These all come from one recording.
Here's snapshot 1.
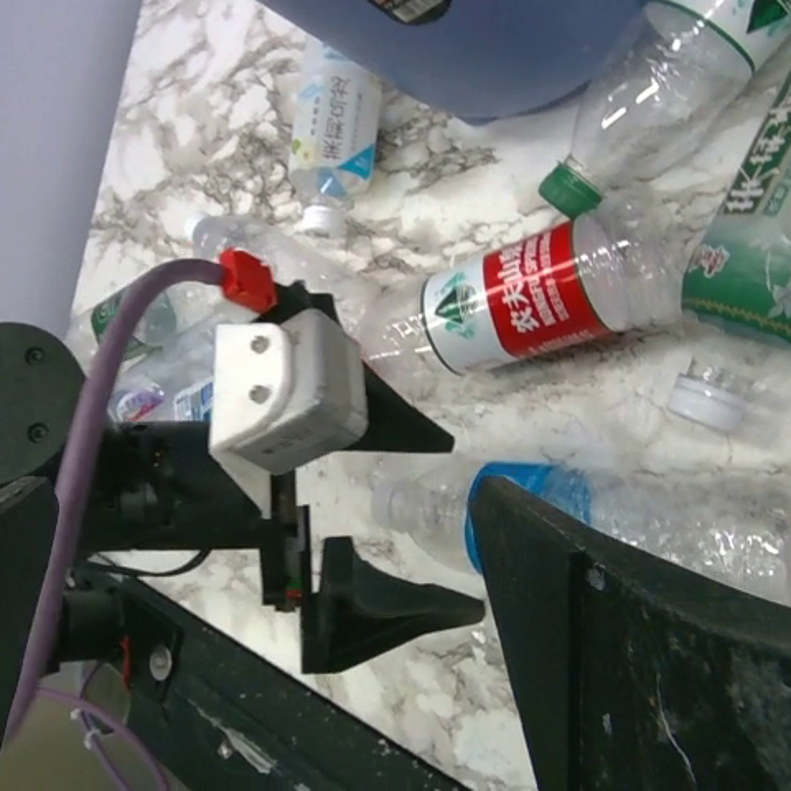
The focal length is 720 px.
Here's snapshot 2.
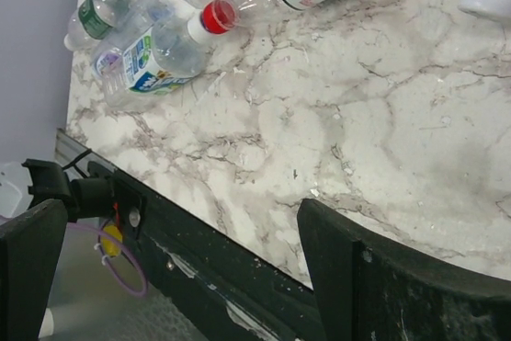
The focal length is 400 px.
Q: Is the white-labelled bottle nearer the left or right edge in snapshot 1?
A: right
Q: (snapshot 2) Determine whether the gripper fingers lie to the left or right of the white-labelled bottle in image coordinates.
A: right
